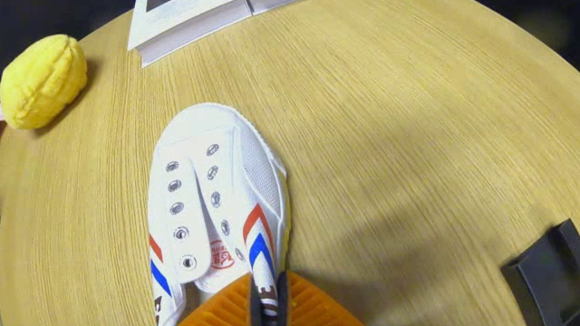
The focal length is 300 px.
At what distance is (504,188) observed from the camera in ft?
0.514

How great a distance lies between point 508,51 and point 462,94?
10.2 centimetres

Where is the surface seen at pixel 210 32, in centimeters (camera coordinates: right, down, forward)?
(-9.7, -18.7, 32.8)

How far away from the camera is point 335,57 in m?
0.257

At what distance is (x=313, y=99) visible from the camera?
234 millimetres

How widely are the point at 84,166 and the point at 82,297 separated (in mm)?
155

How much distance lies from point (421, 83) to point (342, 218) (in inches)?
5.56

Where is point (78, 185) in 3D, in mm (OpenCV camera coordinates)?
(-213, 28, 246)

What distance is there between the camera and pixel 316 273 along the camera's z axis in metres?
0.160

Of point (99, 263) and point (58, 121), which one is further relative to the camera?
point (58, 121)

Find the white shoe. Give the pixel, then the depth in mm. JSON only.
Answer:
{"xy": [213, 197], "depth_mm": 157}

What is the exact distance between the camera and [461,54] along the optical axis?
8.86 inches

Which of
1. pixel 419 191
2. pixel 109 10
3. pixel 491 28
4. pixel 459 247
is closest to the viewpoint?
pixel 459 247

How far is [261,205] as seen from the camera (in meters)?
0.151

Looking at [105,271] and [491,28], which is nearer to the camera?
[105,271]

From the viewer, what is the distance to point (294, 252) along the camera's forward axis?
0.559ft

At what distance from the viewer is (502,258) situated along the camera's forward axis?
0.135 meters

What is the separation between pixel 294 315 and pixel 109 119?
304 mm
